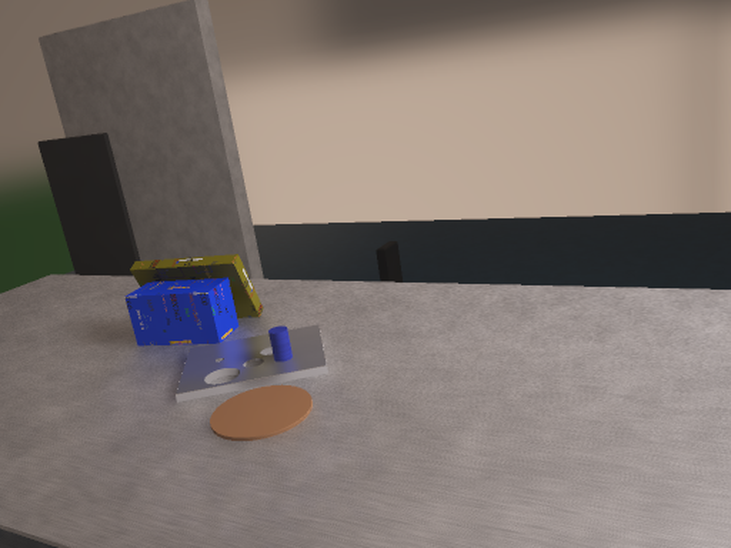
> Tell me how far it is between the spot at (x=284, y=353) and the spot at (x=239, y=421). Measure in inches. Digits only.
4.9
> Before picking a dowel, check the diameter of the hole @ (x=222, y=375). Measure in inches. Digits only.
1.6
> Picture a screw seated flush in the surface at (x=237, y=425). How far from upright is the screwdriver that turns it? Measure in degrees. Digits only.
0
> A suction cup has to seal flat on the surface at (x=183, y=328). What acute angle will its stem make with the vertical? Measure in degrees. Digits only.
90
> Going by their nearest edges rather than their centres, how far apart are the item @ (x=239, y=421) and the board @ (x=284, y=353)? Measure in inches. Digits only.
0.4
